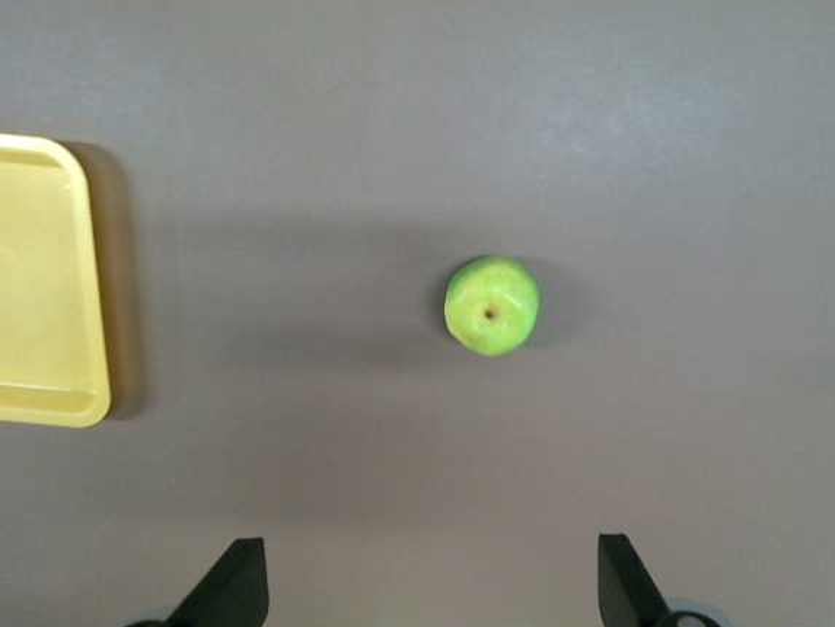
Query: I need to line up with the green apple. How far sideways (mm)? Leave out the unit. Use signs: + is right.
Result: 31
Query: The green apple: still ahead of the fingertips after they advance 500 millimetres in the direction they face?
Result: No
